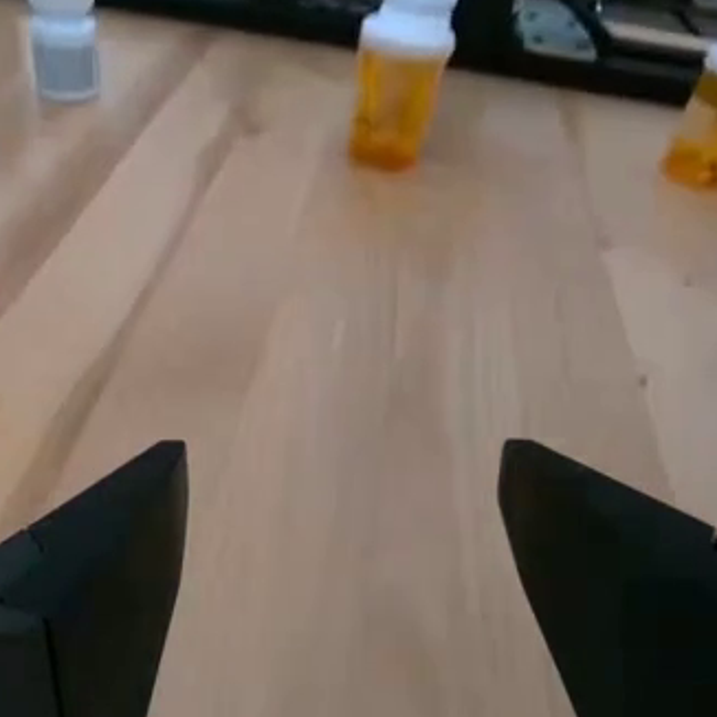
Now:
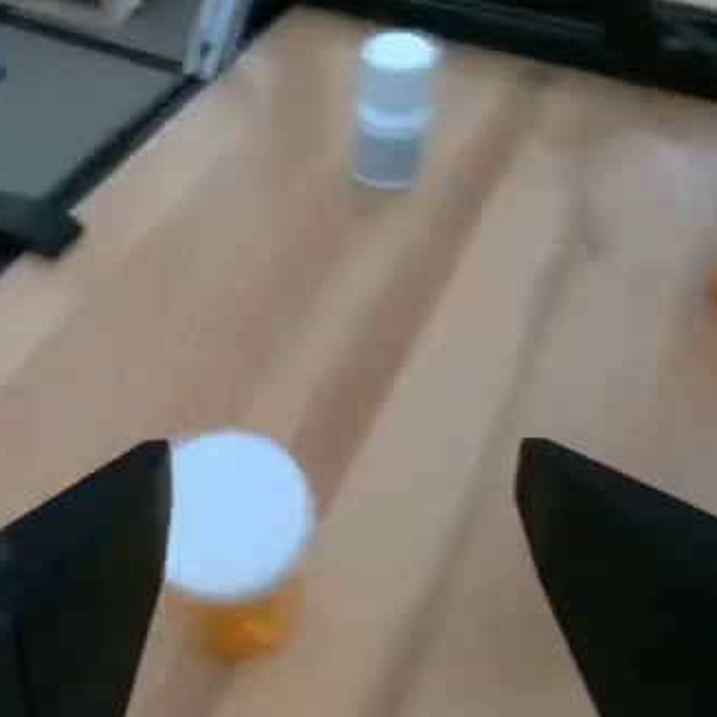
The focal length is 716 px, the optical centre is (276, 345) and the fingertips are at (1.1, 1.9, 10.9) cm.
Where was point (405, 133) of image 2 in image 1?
[75, 41]
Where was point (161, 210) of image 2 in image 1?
out of view
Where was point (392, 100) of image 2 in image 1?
[57, 6]
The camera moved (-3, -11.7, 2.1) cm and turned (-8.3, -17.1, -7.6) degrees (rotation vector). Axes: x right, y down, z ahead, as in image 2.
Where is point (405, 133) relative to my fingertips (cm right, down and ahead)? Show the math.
Match in image 1: (75, 41)
Lens distortion: small
Without the rotation = (75, 41) rotated by (8.3, 17.1, 7.6) degrees = (337, -90)
Disparity in y = -90 - 133 = -223 px
Pixels from centre = -90 - 345 = -435 px
Depth = (focal length · move down - pixels from centre · move ahead) / disparity = (716 · (-11.7) - (-435) · 2.1) / (-223) = (-8377.2 - (-913.5)) / (-223) = -7463.7 / (-223) = 33.5 cm
Right of the camera = (x - centre x) · depth / focal length = (405 - 276) · 33.5 / 716 = 6.0 cm
Down from the camera = (y - centre y) · depth / focal length = (133 - 345) · 33.5 / 716 = -9.9 cm
From the fingertips = (right, down, depth) - fingertips = (6.0, -9.9, 33.5) - (1.1, 1.9, 10.9) = (4.9, -11.8, 22.6) cm
Is that point where the fingertips would close? no
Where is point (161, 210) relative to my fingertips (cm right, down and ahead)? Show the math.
Match in image 1: out of view, so can't triangulate
Estimated depth ≈ 35.1 cm
Right of the camera = (x - centre x) · depth / focal length = (161 - 276) · 35.1 / 716 = -5.6 cm
Down from the camera = (y - centre y) · depth / focal length = (210 - 345) · 35.1 / 716 = -6.6 cm
From the fingertips = (right, down, depth) - fingertips = (-5.6, -6.6, 35.1) - (1.1, 1.9, 10.9) = (-6.7, -8.5, 24.2) cm
Is that point where the fingertips would close? no
